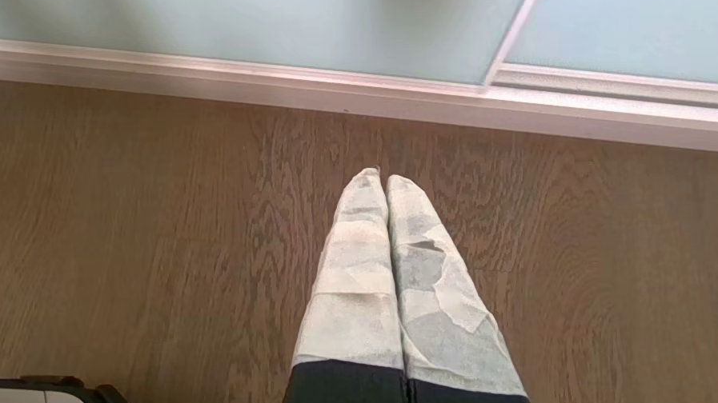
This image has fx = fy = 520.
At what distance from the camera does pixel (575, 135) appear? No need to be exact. 85 cm
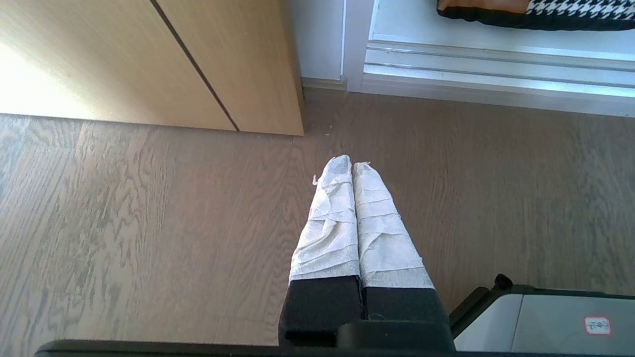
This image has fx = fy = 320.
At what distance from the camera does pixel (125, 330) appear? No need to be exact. 69 cm
